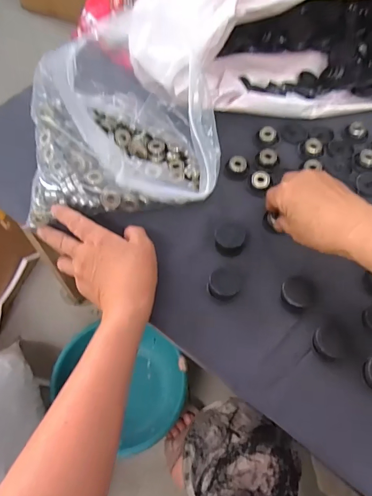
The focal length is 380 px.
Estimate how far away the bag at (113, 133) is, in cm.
43.6
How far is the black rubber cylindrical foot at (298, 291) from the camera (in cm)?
39.7
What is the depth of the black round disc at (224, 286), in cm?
39.4
